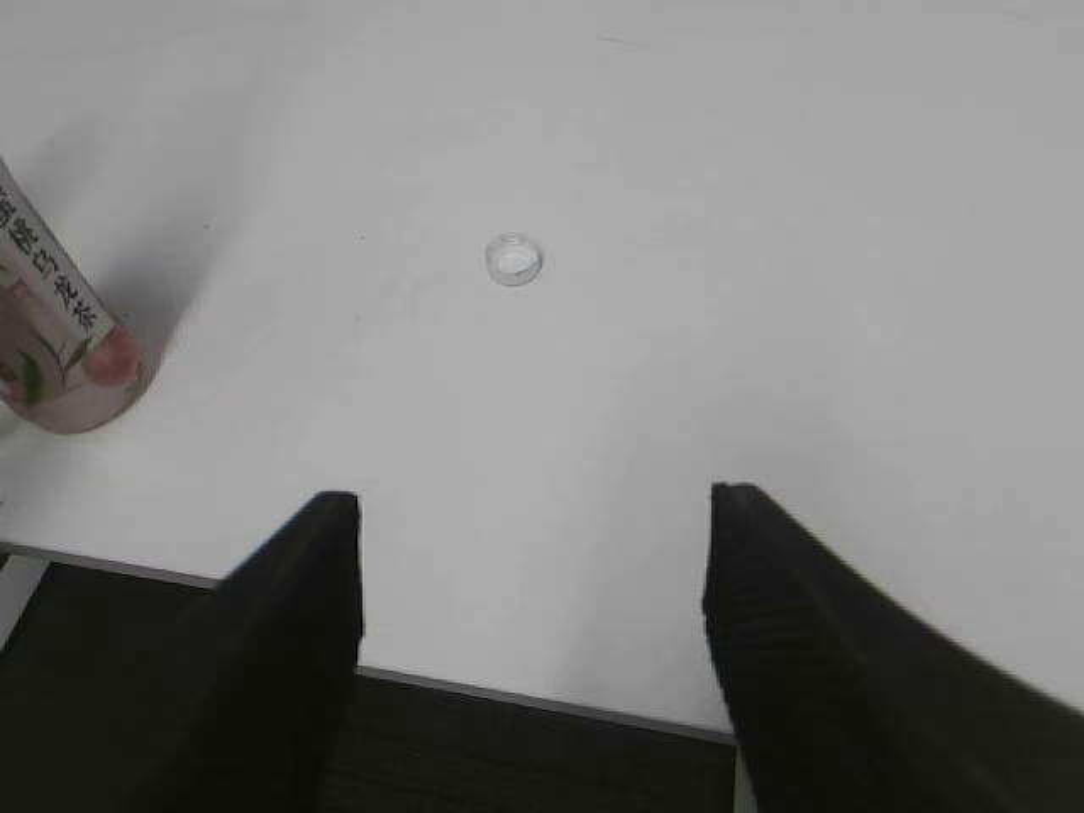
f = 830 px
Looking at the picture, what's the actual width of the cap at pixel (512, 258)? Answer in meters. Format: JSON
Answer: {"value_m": 0.033}
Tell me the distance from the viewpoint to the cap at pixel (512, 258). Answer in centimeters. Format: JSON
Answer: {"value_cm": 47.0}
